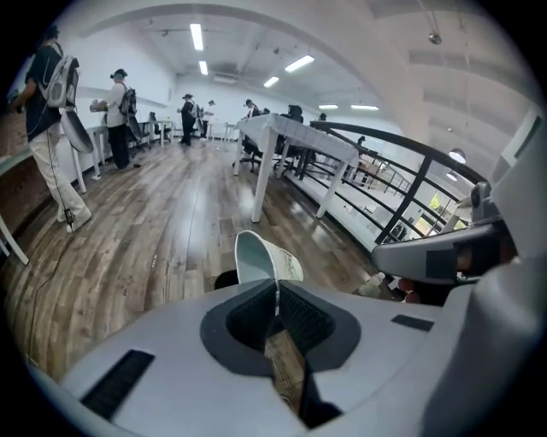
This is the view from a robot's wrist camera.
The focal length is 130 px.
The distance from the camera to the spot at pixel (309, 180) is 2.050 m.
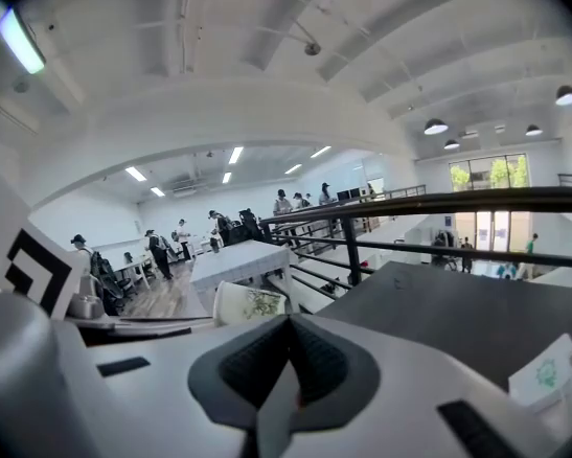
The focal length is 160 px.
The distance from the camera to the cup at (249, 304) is 0.167 m.
